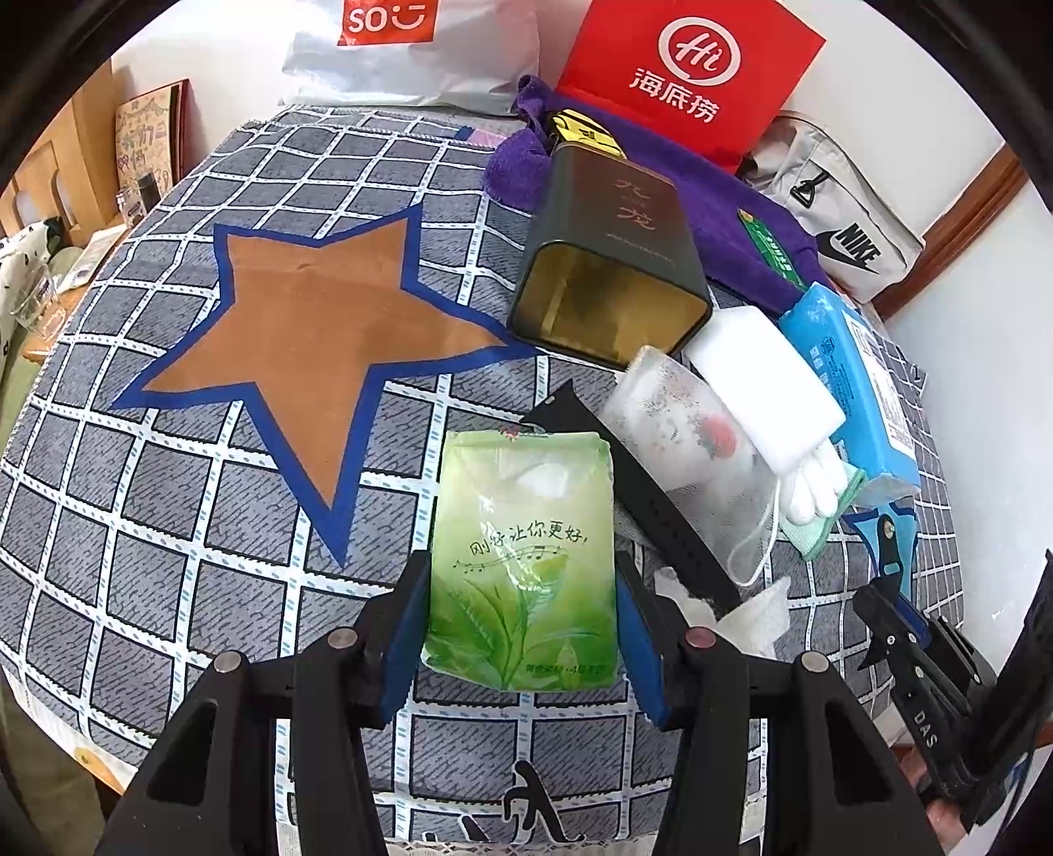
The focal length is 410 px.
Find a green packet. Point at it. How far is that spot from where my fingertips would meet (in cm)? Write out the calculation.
Where the fingertips would meet: pixel (519, 563), depth ≈ 13.1 cm
Green packet: pixel (520, 614), depth ≈ 9.7 cm
Ahead = object depth − fingertip depth = 9.7 − 13.1 = -3.4 cm
Right of the fingertips ≈ 0.0 cm
Down from the fingertips ≈ 0.5 cm
Distance = √(ahead² + right² + down²) = √((-3.4)² + 0.0² + 0.5²) = 3.4 cm
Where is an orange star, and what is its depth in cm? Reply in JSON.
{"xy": [305, 337], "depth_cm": 15.2}
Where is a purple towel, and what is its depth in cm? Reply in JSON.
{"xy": [517, 170], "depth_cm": 20.4}
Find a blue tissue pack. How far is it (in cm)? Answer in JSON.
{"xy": [824, 328], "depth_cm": 22.0}
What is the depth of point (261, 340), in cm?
14.6
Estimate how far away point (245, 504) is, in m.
0.122
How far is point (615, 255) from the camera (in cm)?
13.7
